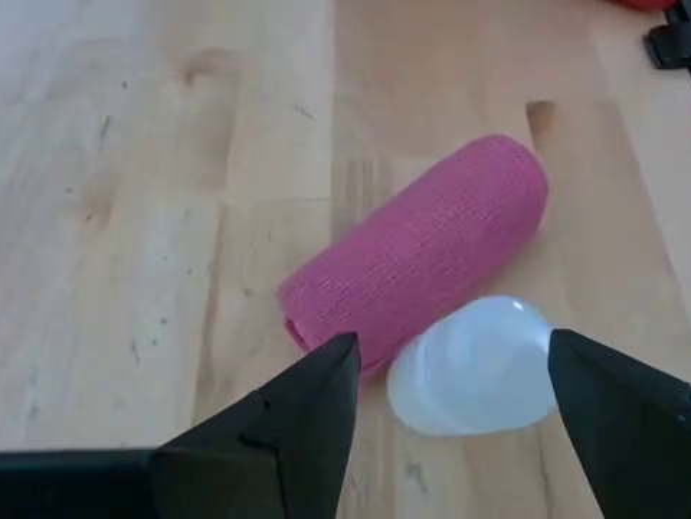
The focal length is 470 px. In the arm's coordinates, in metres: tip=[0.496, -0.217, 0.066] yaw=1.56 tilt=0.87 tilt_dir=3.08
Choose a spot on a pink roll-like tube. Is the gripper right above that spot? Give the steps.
Pink roll-like tube: pixel (390, 278)
Going straight down, the gripper lands at: (431, 406)
Offset right in the picture ≈ -0.015 m
Offset up in the picture ≈ 0.031 m
Picture right, in the arm's axes = (cos(yaw), sin(yaw)) = (cos(1.56), sin(1.56)) = (0.011, 1.000)
Picture up, in the arm's axes = (-sin(yaw), cos(yaw)) = (-1.000, 0.011)
Move = offset right × picture right + offset up × picture up = -0.015 × (0.011, 1.000) + 0.031 × (-1.000, 0.011) = (-0.031, -0.015) m
New position = tip + move = (0.496, -0.217) + (-0.031, -0.015) = (0.465, -0.232) m
Distance to move = √((-0.031)² + (-0.015)²) = 0.034 m
Lined up (within 0.02 m)? 0.034 ≥ 0.02, so no
